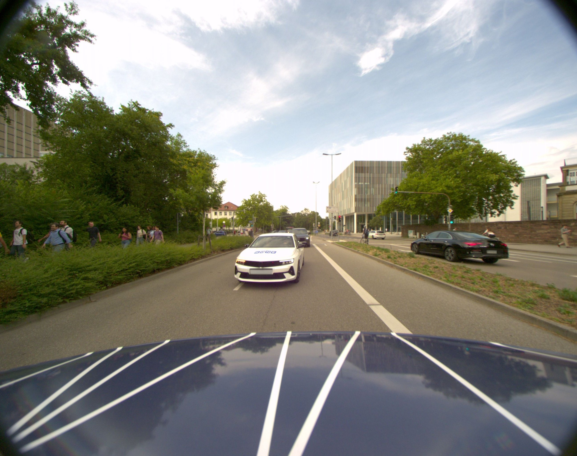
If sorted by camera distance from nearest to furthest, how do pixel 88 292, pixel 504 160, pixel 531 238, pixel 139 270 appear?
1. pixel 88 292
2. pixel 139 270
3. pixel 531 238
4. pixel 504 160

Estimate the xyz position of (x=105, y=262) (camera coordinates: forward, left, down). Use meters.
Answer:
(5.68, 5.15, 0.90)

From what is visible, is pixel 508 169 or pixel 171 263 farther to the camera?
pixel 508 169

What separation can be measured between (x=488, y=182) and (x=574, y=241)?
1062cm

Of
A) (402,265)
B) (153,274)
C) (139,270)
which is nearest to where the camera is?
(139,270)

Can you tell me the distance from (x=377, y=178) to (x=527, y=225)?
62.6m

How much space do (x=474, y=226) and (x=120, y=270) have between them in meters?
33.3

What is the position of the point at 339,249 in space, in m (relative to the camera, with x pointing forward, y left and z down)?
(15.30, -3.78, 1.46)

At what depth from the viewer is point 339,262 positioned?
966cm

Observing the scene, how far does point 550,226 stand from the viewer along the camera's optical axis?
18014 millimetres

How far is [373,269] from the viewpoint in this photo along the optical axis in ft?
25.7

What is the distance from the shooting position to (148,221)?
15951mm

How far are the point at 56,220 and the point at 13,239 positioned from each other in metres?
2.55

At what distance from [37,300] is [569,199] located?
46098 millimetres

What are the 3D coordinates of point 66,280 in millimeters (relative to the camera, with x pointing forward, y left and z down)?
(4371, 4815, 1088)

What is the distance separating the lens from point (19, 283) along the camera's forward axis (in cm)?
365

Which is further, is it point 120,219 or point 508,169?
point 508,169

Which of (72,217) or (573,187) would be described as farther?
(573,187)

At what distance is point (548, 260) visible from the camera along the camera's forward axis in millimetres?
11139

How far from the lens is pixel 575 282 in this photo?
6.20m

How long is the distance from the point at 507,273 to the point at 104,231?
20417mm

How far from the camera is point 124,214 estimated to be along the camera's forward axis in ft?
44.5

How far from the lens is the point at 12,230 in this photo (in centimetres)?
826
